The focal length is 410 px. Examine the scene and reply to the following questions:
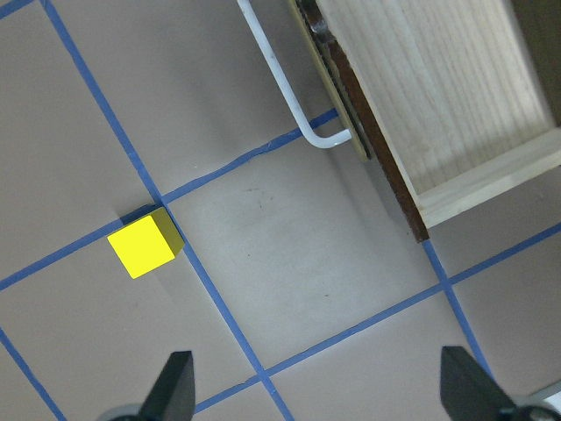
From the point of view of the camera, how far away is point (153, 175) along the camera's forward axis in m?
0.437

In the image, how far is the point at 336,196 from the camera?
44.9 cm

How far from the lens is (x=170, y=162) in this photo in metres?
0.435

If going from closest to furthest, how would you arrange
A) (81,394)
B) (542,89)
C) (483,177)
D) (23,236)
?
(483,177) < (542,89) < (23,236) < (81,394)

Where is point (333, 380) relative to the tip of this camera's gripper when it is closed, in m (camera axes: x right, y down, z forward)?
(0.048, 0.144, 0.328)

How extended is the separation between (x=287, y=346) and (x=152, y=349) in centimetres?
15.7

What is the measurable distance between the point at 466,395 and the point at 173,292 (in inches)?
15.11

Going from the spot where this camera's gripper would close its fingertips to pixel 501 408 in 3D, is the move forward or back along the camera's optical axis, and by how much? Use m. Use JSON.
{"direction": "back", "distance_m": 0.052}

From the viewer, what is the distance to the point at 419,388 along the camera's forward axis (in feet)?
1.622

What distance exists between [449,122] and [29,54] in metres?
0.411

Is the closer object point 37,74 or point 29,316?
point 37,74

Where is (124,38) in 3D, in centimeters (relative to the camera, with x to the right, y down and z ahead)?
(-16.0, -17.6, 41.1)

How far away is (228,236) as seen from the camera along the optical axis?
17.79 inches

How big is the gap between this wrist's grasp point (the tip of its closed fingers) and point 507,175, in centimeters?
20.1

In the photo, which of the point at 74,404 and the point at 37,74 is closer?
the point at 37,74

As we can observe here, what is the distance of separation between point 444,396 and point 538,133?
0.281 meters

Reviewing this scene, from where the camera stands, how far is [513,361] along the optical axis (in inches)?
19.43

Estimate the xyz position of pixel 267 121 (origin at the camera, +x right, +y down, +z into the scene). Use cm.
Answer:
(-1.6, -9.6, 43.2)

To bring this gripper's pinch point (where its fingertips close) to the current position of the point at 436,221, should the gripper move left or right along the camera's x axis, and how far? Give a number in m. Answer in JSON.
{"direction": "right", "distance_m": 0.093}

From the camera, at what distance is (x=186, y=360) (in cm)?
13.7

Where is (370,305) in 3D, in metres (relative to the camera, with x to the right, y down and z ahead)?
(0.102, 0.109, 0.473)

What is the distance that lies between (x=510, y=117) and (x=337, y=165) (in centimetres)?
16.9

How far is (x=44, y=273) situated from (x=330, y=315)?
325 millimetres

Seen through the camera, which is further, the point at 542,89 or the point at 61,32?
the point at 61,32

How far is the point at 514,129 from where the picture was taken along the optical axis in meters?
0.338

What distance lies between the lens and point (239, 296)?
46.5 centimetres

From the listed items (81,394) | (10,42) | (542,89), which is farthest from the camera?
(81,394)
